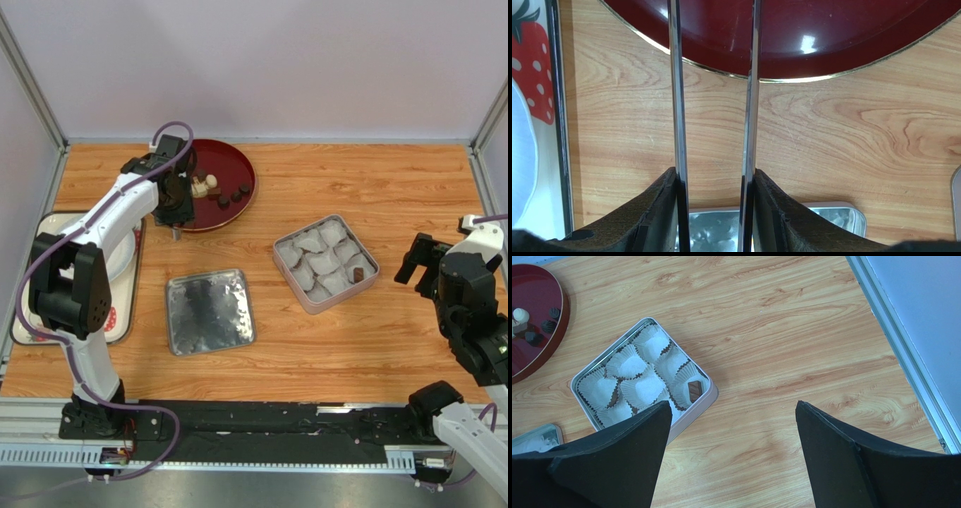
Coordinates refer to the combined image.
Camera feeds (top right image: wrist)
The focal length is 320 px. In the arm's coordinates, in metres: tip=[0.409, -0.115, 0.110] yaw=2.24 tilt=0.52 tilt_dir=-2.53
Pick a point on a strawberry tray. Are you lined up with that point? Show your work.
Strawberry tray: at (512, 40)
Spot straight below the gripper: (712, 116)
Error right in the image: about -0.137 m
Error up in the image: about 0.056 m
Image right, in the arm's axes = (cos(yaw), sin(yaw)) = (cos(2.24), sin(2.24)) = (-0.620, 0.784)
Image up, in the arm's axes = (-sin(yaw), cos(yaw)) = (-0.784, -0.620)
Move = error right * image right + error up * image up = -0.137 * (-0.620, 0.784) + 0.056 * (-0.784, -0.620) = (0.041, -0.142) m
Goal = tip + move = (0.409, -0.115) + (0.041, -0.142) = (0.450, -0.257) m
Distance to move = sqrt(0.041^2 + (-0.142)^2) = 0.148 m
Lined up (within 0.02 m)? 0.148 >= 0.02, so no
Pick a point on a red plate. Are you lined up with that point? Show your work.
Red plate: at (839, 40)
Spot straight below the gripper: (712, 116)
Error right in the image: about 0.088 m
Error up in the image: about 0.058 m
Image right, in the arm's axes = (cos(yaw), sin(yaw)) = (cos(2.24), sin(2.24)) = (-0.620, 0.784)
Image up, in the arm's axes = (-sin(yaw), cos(yaw)) = (-0.784, -0.620)
Move = error right * image right + error up * image up = 0.088 * (-0.620, 0.784) + 0.058 * (-0.784, -0.620) = (-0.100, 0.033) m
Goal = tip + move = (0.409, -0.115) + (-0.100, 0.033) = (0.309, -0.082) m
Distance to move = sqrt((-0.100)^2 + 0.033^2) = 0.105 m
Lined up (within 0.02 m)? 0.105 >= 0.02, so no
